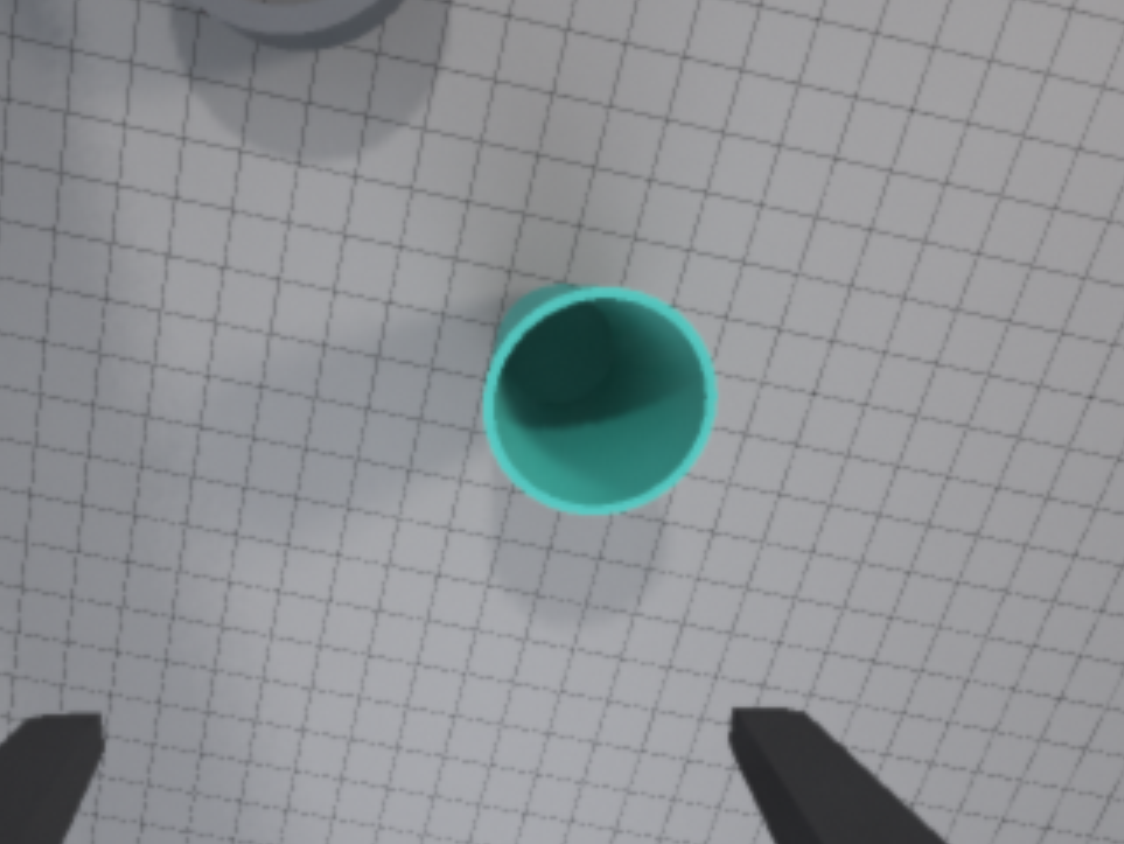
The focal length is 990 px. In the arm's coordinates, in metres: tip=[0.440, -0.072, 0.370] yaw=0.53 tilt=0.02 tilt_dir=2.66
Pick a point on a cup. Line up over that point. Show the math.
Cup: pixel (597, 397)
Going straight down, the gripper lands at: (421, 322)
Error right in the image ≈ 0.065 m
Error up in the image ≈ -0.026 m
Image right, in the arm's axes = (cos(yaw), sin(yaw)) = (cos(0.53), sin(0.53)) = (0.863, 0.506)
Image up, in the arm's axes = (-sin(yaw), cos(yaw)) = (-0.506, 0.863)
Move = error right × image right + error up × image up = 0.065 × (0.863, 0.506) + (-0.026) × (-0.506, 0.863) = (0.069, 0.010) m
Goal = tip + move = (0.440, -0.072) + (0.069, 0.010) = (0.509, -0.062) m
Distance to move = √(0.069² + 0.010²) = 0.070 m
Lined up before moving (within 0.02 m)? 0.070 ≥ 0.02, so no
